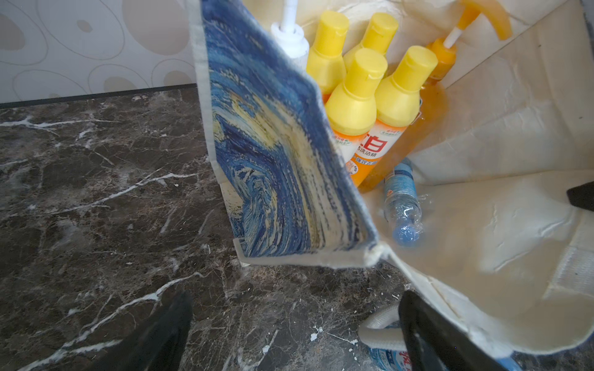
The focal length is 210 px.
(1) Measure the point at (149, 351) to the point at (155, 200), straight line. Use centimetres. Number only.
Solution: 31.1
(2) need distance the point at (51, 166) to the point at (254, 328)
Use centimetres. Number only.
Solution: 39.3
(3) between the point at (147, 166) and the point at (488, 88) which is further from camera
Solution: point at (147, 166)
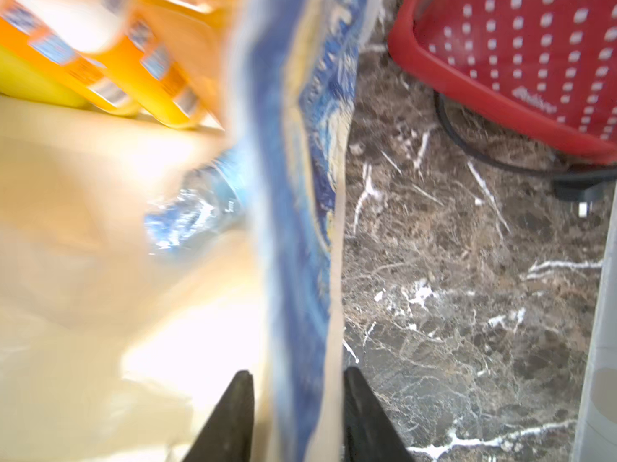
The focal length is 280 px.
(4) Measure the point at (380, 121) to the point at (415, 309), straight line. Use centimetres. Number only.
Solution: 19.1
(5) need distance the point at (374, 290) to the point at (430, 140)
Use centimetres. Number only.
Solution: 16.2
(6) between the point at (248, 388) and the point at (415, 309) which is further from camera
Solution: point at (415, 309)
